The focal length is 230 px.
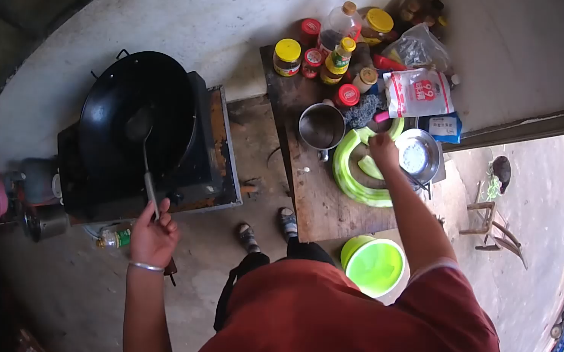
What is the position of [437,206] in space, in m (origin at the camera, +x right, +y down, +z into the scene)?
(1.068, 0.220, 1.332)

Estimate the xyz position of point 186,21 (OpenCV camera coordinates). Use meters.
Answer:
(-0.281, -0.450, 0.525)

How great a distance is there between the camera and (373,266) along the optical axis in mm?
1158

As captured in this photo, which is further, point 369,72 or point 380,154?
point 369,72

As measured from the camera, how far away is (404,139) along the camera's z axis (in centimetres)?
67.9

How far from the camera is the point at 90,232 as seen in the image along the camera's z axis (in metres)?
1.043

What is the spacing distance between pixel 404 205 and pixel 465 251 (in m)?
1.616

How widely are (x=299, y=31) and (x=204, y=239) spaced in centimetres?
117.2

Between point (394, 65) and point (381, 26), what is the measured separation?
0.140 metres

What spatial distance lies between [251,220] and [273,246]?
0.204 meters

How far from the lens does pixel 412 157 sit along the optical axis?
695 millimetres

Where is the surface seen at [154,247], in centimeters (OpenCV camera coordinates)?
(-20.8, 11.9, 32.4)

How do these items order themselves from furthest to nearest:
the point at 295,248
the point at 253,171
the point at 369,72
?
1. the point at 253,171
2. the point at 295,248
3. the point at 369,72

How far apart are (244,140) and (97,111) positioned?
86.0cm

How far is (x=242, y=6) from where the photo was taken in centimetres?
52.5

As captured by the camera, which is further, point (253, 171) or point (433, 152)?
point (253, 171)

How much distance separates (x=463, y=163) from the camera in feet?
4.663

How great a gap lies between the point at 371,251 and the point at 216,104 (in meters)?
1.018

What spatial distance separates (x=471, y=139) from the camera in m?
0.819

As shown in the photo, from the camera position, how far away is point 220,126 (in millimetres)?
699

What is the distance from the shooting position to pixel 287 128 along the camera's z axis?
0.706m

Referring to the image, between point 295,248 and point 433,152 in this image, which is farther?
point 295,248

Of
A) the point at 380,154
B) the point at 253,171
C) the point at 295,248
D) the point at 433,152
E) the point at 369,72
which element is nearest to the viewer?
the point at 380,154
